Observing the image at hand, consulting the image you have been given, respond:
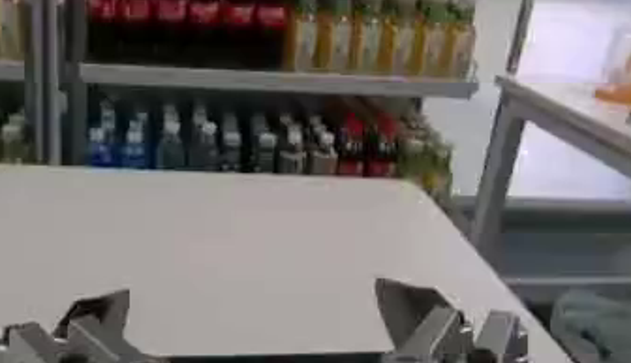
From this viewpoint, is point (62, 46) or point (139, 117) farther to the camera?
point (139, 117)

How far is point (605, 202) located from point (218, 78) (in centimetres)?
176.1

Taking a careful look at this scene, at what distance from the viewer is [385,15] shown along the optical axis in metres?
1.37

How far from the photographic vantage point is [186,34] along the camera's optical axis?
129.4 cm

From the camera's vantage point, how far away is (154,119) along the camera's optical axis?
1.45m

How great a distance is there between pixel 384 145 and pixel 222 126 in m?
0.37

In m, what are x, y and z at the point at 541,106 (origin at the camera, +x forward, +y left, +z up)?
(1.170, -0.402, 0.136)

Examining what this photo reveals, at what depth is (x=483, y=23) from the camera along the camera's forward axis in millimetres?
1942

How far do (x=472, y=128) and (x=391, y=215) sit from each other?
5.031ft

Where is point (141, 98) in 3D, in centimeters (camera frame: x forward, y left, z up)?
(150.2, 43.3, 20.5)

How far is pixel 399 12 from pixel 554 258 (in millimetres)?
1254

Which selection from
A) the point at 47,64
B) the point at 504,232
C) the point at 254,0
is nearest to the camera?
the point at 47,64

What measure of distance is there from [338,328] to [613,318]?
1.11 m

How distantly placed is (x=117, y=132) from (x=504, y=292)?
107.7 centimetres

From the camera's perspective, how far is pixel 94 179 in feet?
1.95

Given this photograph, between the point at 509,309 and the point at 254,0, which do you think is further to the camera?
the point at 254,0

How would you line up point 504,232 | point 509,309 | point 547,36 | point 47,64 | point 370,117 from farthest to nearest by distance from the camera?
point 504,232
point 547,36
point 370,117
point 47,64
point 509,309

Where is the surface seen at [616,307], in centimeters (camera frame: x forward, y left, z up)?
(140.2, -63.3, -26.6)

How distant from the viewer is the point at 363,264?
0.52 meters

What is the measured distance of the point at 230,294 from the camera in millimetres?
452

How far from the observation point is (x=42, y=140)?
3.947 ft

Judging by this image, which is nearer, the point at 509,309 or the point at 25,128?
the point at 509,309

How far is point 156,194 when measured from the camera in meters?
0.58
